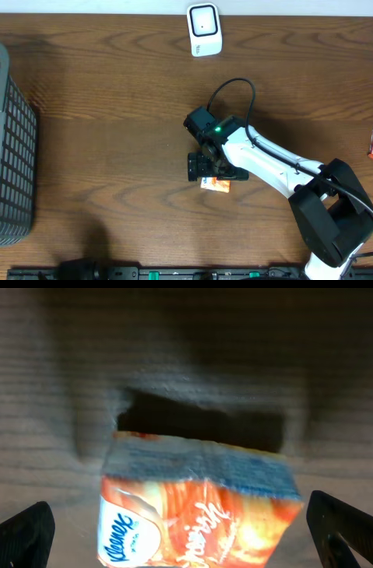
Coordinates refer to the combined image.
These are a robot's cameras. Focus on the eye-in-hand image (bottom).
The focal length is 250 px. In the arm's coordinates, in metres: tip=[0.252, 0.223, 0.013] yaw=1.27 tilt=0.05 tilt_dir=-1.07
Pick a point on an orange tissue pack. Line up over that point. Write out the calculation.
Orange tissue pack: pixel (195, 506)
Going straight down, the gripper lands at: (173, 519)
Gap right in the picture ~ 0.008 m
Gap up in the picture ~ 0.012 m
Picture right, in the arm's axes = (cos(yaw), sin(yaw)) = (cos(1.27), sin(1.27)) = (0.296, 0.955)
Picture up, in the arm's axes = (-sin(yaw), cos(yaw)) = (-0.955, 0.296)
Move = gap right * picture right + gap up * picture up = 0.008 * (0.296, 0.955) + 0.012 * (-0.955, 0.296) = (-0.009, 0.011) m
Goal = tip + move = (0.252, 0.223) + (-0.009, 0.011) = (0.243, 0.234) m
Length of the move = sqrt((-0.009)**2 + 0.011**2) = 0.014 m
Already lined up (within 0.02 m)? 0.014 < 0.02, so yes
